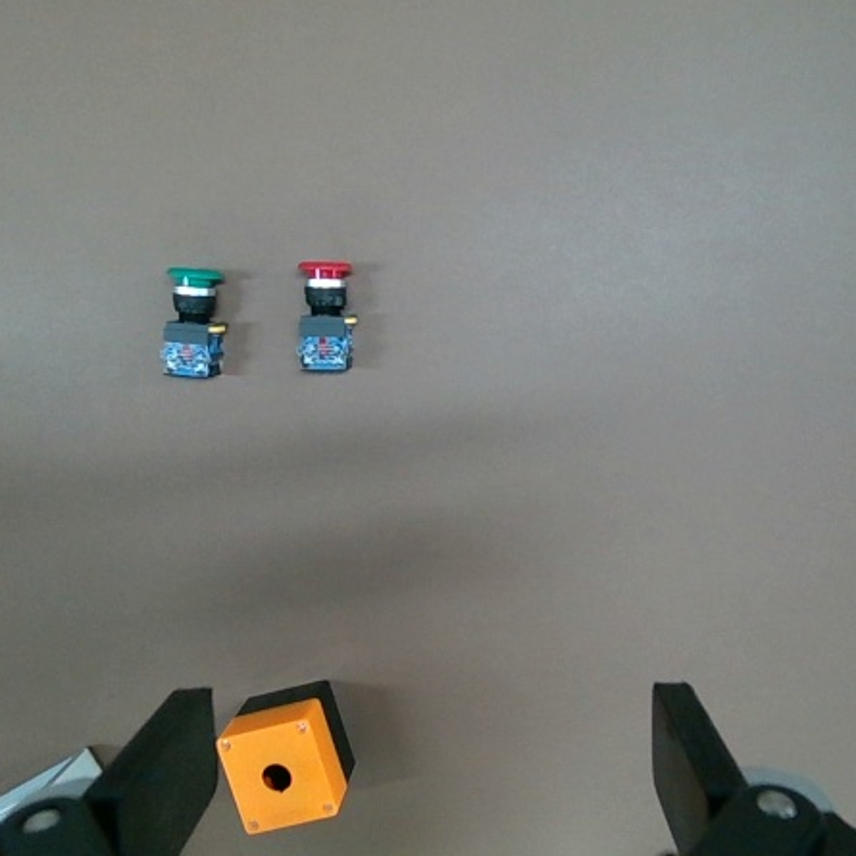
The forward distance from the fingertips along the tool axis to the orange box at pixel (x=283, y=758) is 352 millimeters.
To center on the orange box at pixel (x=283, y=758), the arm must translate left.
